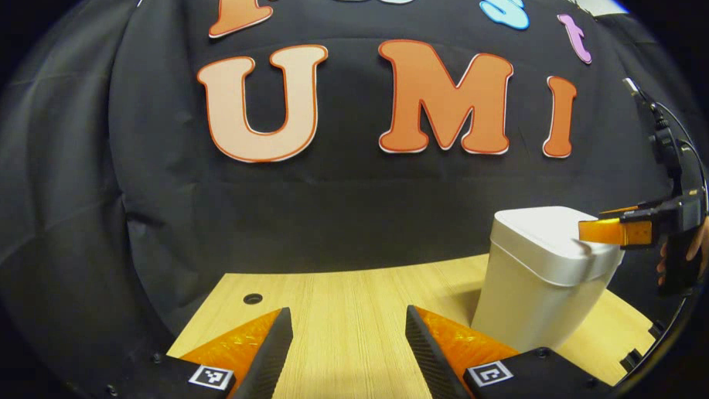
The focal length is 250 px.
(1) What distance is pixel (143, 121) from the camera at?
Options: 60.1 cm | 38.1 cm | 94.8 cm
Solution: 38.1 cm
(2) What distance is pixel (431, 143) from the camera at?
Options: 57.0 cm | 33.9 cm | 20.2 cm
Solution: 57.0 cm
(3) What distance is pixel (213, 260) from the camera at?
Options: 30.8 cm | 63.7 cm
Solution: 63.7 cm
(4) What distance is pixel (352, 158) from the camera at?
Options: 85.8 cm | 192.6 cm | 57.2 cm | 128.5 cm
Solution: 57.2 cm
